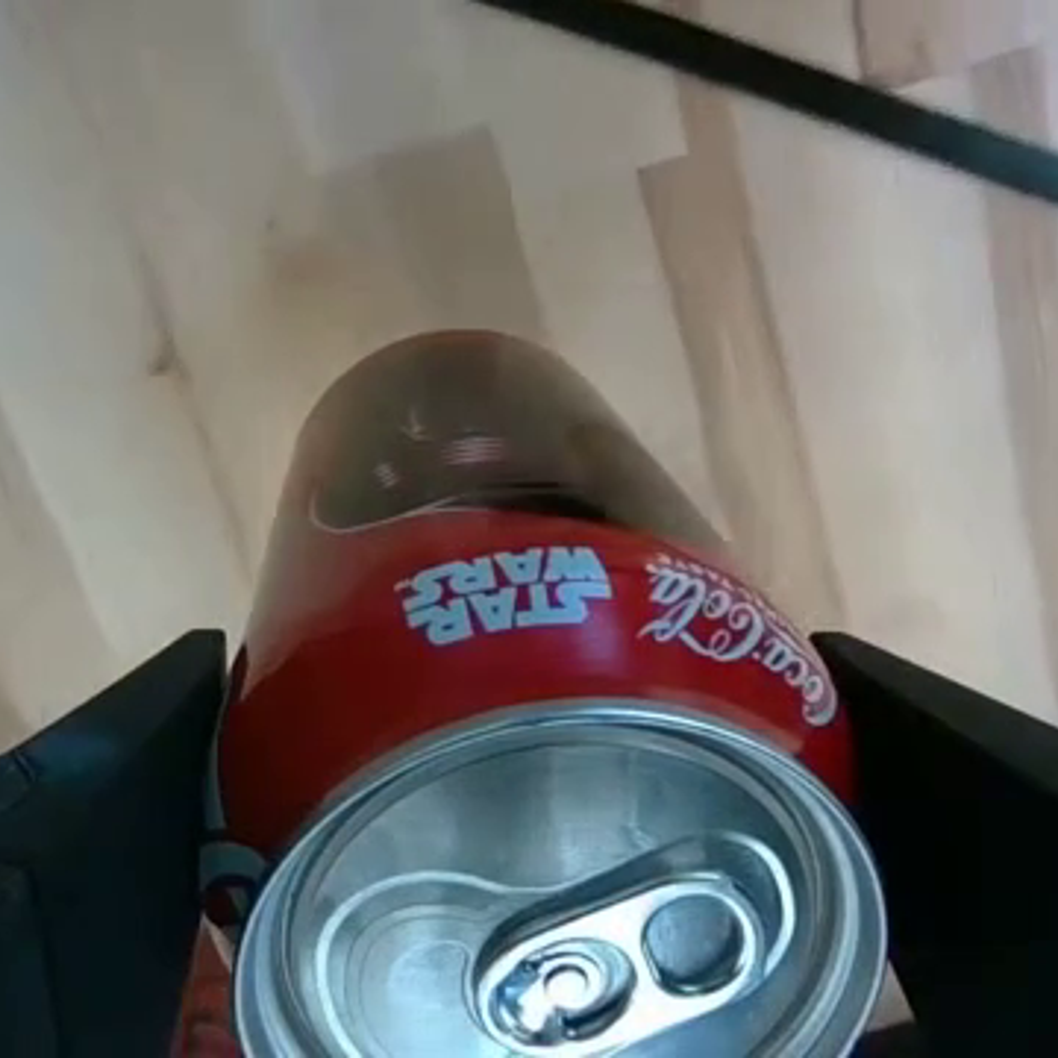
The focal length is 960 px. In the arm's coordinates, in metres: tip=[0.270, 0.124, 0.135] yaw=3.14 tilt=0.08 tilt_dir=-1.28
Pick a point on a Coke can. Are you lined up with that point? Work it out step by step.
Coke can: pixel (533, 824)
Where the gripper would land: (551, 681)
Gap right in the picture ~ -0.004 m
Gap up in the picture ~ 0.004 m
Picture right, in the arm's axes = (cos(yaw), sin(yaw)) = (cos(3.14), sin(3.14)) = (-1.000, 0.002)
Picture up, in the arm's axes = (-sin(yaw), cos(yaw)) = (-0.002, -1.000)
Move = gap right * picture right + gap up * picture up = -0.004 * (-1.000, 0.002) + 0.004 * (-0.002, -1.000) = (0.004, -0.004) m
Goal = tip + move = (0.270, 0.124) + (0.004, -0.004) = (0.274, 0.120) m
Distance to move = sqrt(0.004**2 + (-0.004)**2) = 0.006 m
Lined up (within 0.02 m)? 0.006 < 0.02, so yes
